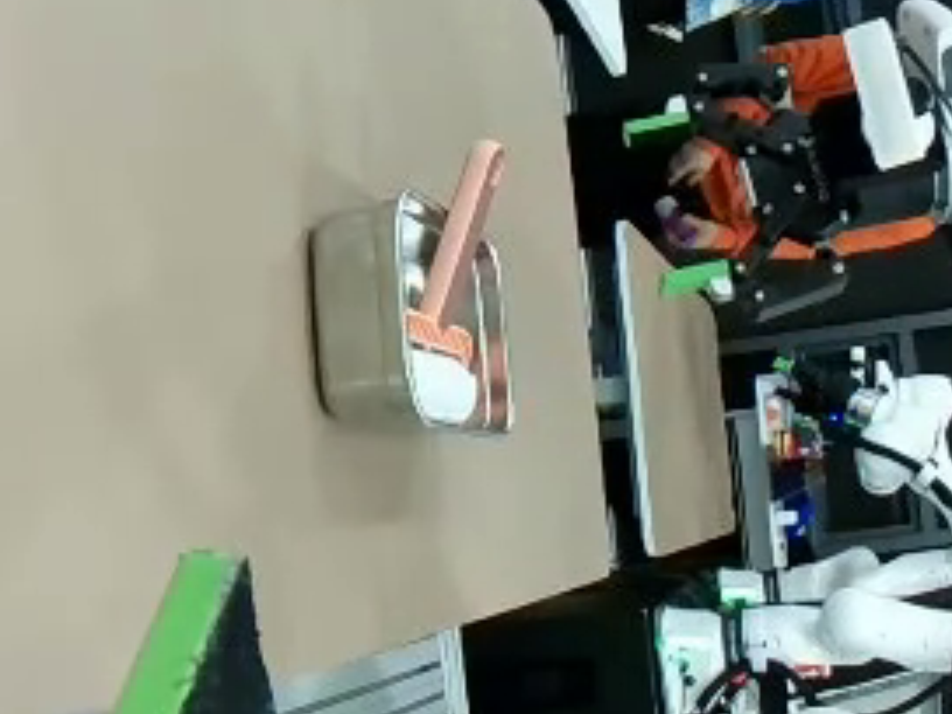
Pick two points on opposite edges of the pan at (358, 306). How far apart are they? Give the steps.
True span ≈ 12.0 cm
Edges: (400, 194), (418, 428)
Span in the image = sqrt((418 - 400)^2 + (428 - 194)^2) = 235 px
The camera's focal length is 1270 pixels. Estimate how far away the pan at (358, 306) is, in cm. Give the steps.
Depth = focal length * true span / span in the image = 1270 * 12.0 / 235 = 64.9 cm
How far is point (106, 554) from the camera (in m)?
0.431
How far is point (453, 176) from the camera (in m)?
0.935
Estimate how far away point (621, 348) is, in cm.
206.0
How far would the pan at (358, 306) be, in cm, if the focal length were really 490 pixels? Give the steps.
Depth = focal length * true span / span in the image = 490 * 12.0 / 235 = 25.0 cm
